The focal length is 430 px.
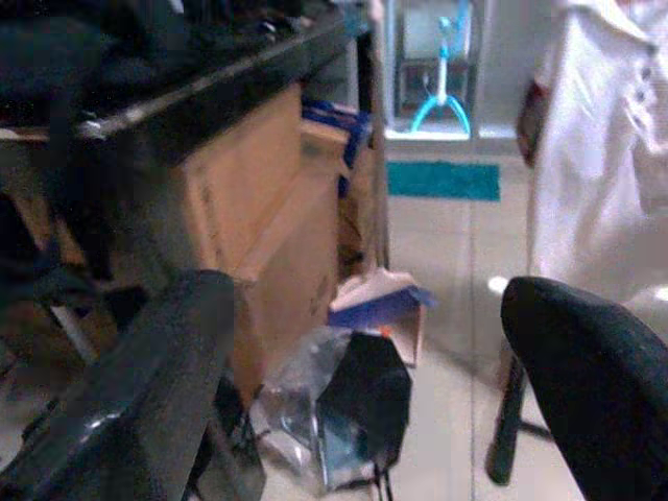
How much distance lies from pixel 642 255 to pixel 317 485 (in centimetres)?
65.5

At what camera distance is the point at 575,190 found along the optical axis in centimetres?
59.7

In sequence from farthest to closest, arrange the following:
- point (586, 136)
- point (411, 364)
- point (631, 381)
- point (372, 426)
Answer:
point (411, 364) → point (372, 426) → point (586, 136) → point (631, 381)

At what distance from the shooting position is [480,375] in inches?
38.64

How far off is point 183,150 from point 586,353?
0.483 metres

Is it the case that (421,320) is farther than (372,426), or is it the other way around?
(421,320)

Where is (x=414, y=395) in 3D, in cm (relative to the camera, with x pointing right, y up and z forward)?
(16.9, -32.1, 94.9)

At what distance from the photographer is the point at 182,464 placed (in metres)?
0.074

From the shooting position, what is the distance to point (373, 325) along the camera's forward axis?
42.17 inches

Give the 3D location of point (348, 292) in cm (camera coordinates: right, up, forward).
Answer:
(2.3, -10.4, 104.7)

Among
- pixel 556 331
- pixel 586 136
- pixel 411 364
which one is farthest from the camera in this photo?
pixel 411 364

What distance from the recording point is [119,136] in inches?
14.85

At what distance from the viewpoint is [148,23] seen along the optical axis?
380 mm

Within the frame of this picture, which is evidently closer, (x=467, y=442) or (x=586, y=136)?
(x=586, y=136)

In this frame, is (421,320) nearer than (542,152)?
No

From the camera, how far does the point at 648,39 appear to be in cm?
51.5

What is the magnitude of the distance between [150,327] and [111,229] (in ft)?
1.269

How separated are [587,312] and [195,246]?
523 millimetres

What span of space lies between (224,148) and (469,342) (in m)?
0.757

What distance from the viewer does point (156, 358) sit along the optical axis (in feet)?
0.212

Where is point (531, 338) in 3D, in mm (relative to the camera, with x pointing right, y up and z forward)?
(42, -19, 93)

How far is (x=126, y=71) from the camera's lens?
38.4 cm

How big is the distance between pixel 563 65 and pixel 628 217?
24.3cm
